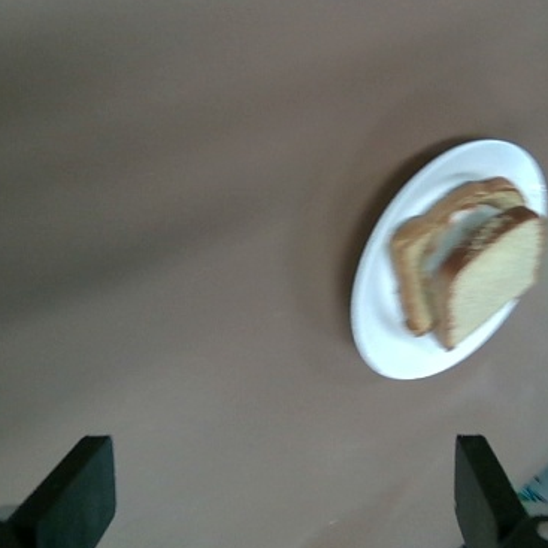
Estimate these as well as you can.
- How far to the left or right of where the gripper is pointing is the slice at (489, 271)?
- Something like 14.1 centimetres to the right.
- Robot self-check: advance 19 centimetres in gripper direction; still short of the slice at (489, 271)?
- Yes
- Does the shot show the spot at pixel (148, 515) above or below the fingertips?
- In the shot, the spot at pixel (148, 515) is below the fingertips.
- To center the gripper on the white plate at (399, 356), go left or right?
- From what I can see, right.
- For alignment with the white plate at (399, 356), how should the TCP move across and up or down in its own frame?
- Go 7.8 centimetres to the right and 8.2 centimetres down.
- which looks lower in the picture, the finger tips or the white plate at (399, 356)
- The finger tips are lower in the picture.
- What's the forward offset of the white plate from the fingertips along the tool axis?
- Roughly 34.7 centimetres.
